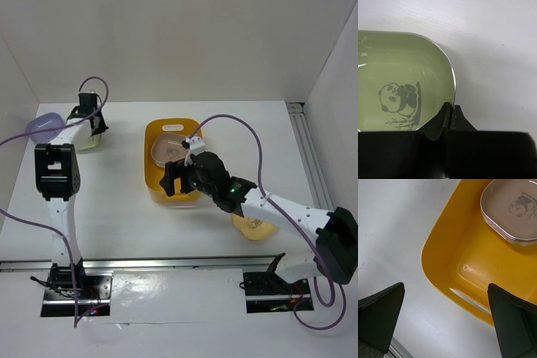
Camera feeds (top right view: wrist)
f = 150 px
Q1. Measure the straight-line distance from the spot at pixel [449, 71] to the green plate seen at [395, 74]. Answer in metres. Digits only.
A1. 0.062

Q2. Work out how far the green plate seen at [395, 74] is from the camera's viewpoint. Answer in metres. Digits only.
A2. 0.172

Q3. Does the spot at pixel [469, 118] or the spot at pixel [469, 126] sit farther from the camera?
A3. spot at pixel [469, 118]

